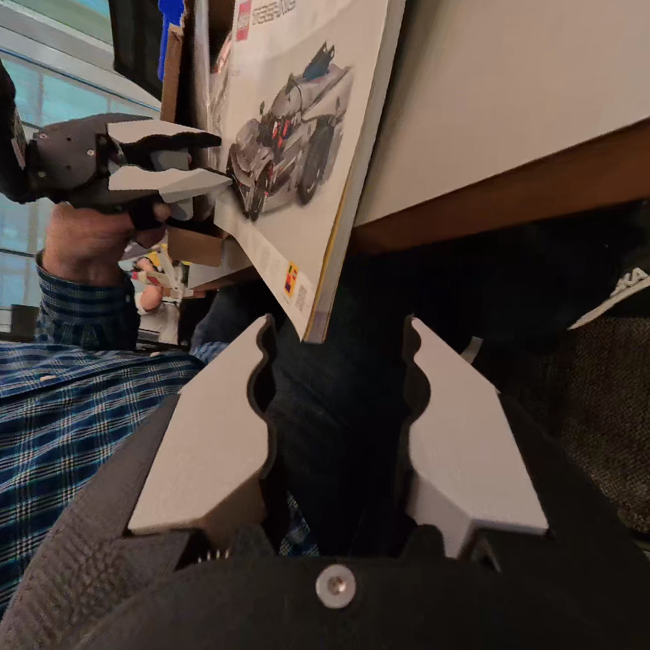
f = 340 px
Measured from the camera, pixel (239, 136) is 30.9 centimeters away.
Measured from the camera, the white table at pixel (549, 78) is 7.6 centimeters away.
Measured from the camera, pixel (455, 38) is 10.6 centimeters away.
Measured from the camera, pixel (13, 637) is 4.6 centimeters away.
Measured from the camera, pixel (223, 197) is 37.5 centimeters away.
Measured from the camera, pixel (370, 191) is 14.0 centimeters away.
